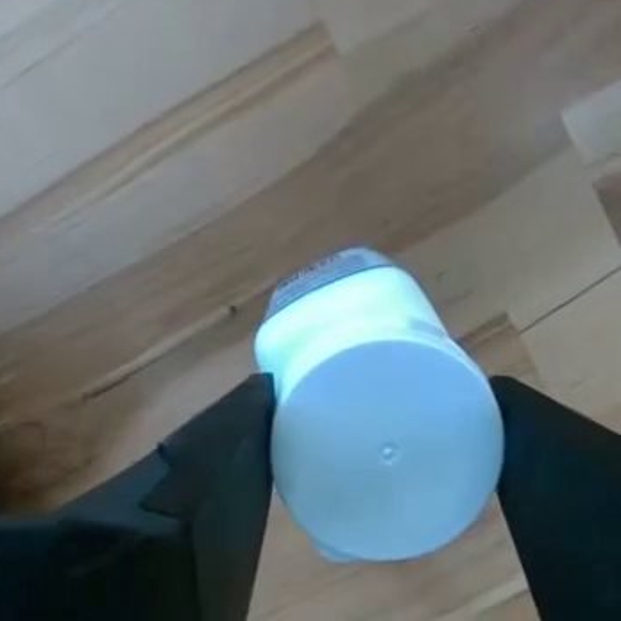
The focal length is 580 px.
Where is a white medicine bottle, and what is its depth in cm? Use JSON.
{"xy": [378, 432], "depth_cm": 9.2}
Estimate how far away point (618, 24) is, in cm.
16.5
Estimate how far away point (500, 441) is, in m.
0.094
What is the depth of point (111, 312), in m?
0.174
